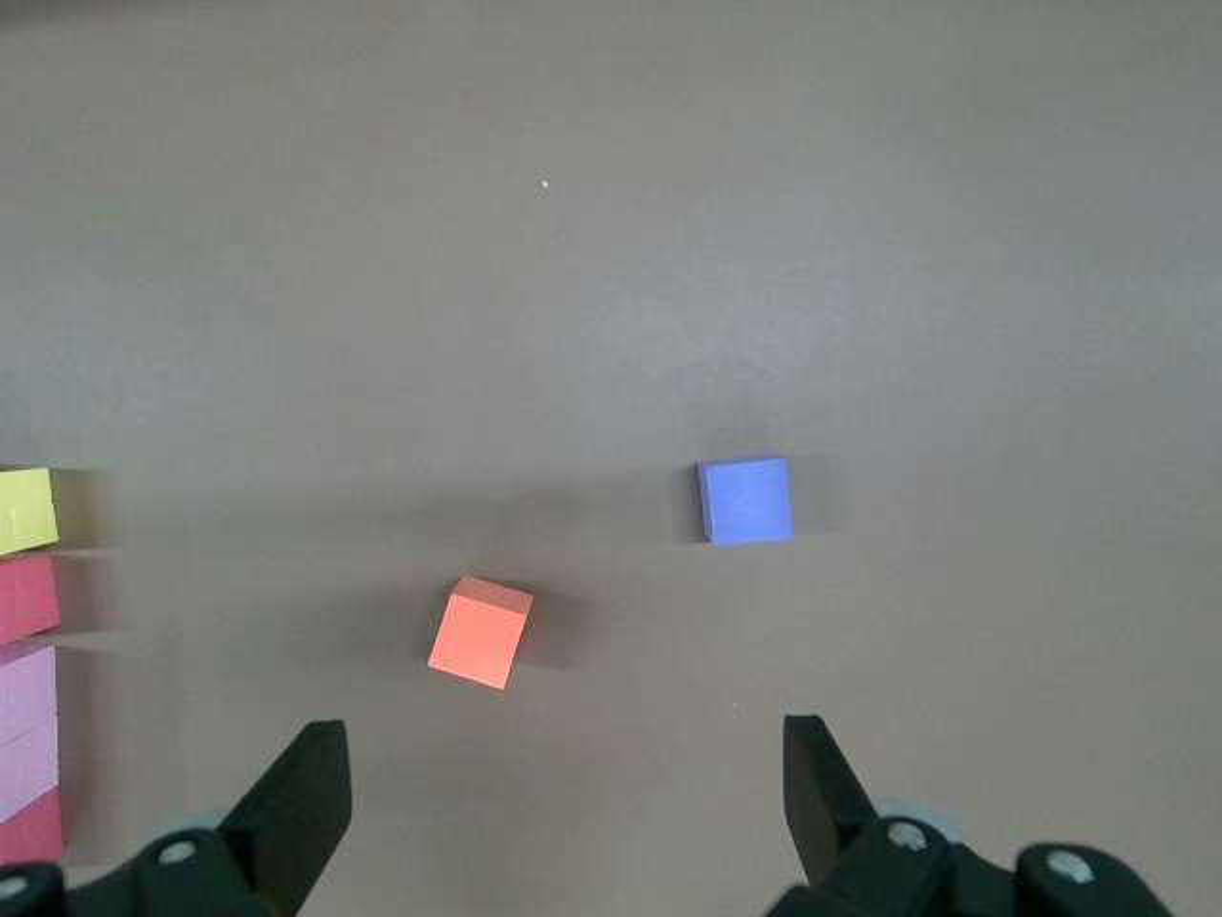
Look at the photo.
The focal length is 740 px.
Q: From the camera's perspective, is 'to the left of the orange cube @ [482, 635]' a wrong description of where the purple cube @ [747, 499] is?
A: yes
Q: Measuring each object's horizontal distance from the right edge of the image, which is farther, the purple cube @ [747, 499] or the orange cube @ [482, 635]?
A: the orange cube
